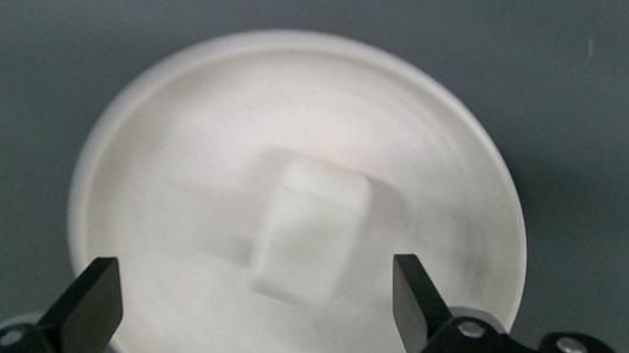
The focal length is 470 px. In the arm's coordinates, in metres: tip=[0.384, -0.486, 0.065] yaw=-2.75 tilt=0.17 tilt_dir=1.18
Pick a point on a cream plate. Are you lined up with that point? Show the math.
Cream plate: pixel (201, 118)
Going straight down, the gripper lands at: (282, 212)
Error right in the image ≈ -0.036 m
Error up in the image ≈ 0.046 m
Image right, in the arm's axes = (cos(yaw), sin(yaw)) = (cos(-2.75), sin(-2.75)) = (-0.924, -0.382)
Image up, in the arm's axes = (-sin(yaw), cos(yaw)) = (0.382, -0.924)
Move = error right × image right + error up × image up = -0.036 × (-0.924, -0.382) + 0.046 × (0.382, -0.924) = (0.051, -0.029) m
New position = tip + move = (0.384, -0.486) + (0.051, -0.029) = (0.435, -0.515) m
Distance to move = √(0.051² + (-0.029)²) = 0.059 m
Lined up (within 0.02 m)? 0.059 ≥ 0.02, so no
